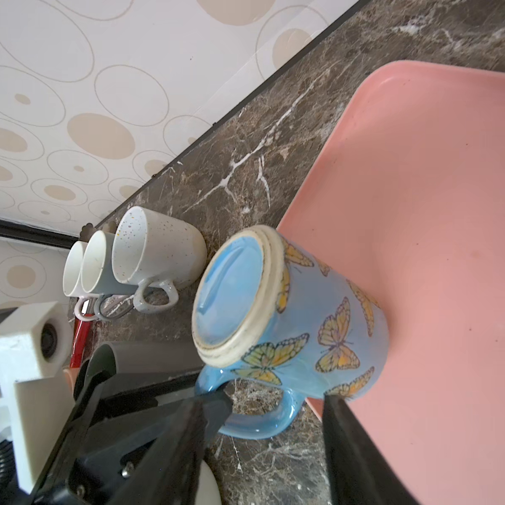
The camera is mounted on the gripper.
The white mug at [99, 283] stays where it is. Does the pink tray at [481, 197] need to be moved left or right to reach it? -> left
Considering the location of the white mug at [99, 283], what displacement along the camera's left/right, up/down and forward/back would the white handle at [144, 307] need to reach it? A rough figure will do. -> 8 cm left, then 2 cm up, then 5 cm forward
Compared to the white mug at [99, 283], is the pink tray at [481, 197] down or up on screen? -> up
In this wrist-camera image, is the white mug at [99, 283] farther from the camera than the pink tray at [481, 197] or closer to it? -> farther
